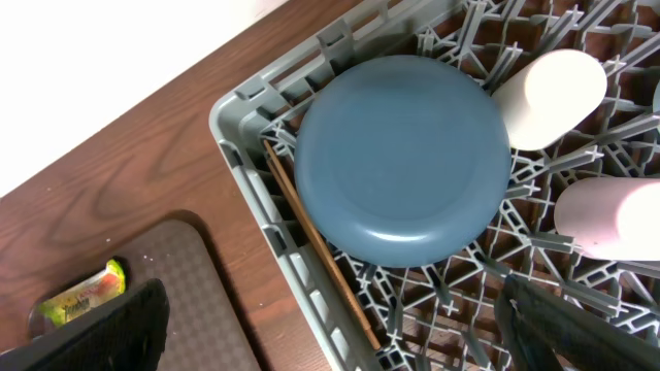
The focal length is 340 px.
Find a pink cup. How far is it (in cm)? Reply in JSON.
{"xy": [608, 206], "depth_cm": 25.0}
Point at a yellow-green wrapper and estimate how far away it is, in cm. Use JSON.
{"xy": [101, 288], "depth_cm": 44.3}
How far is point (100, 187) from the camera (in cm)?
47.2
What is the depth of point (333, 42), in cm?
33.2
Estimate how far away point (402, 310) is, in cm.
34.8
